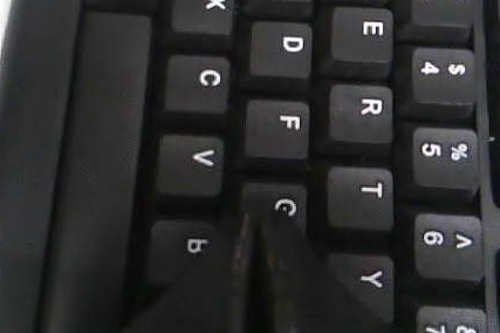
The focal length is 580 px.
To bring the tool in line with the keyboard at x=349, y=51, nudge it right.
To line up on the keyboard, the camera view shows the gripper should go up.
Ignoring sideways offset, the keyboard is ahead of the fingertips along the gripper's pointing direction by 3.1 cm.
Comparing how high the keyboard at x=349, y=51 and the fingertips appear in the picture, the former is higher.
